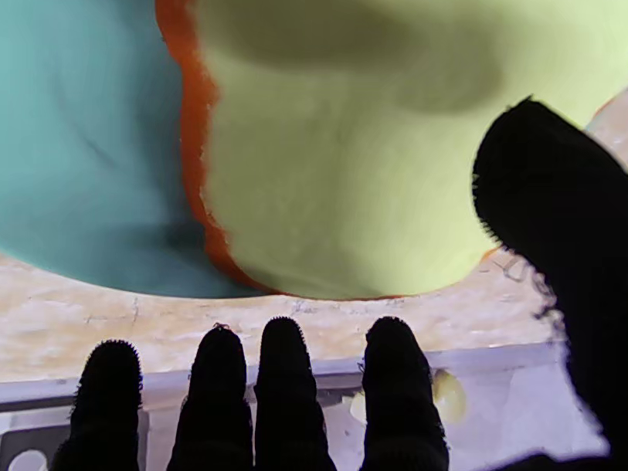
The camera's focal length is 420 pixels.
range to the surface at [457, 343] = 39.3 centimetres
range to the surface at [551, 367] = 45.1 centimetres
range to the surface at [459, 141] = 11.8 centimetres
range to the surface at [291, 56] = 9.5 centimetres
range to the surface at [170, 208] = 13.8 centimetres
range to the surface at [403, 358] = 11.7 centimetres
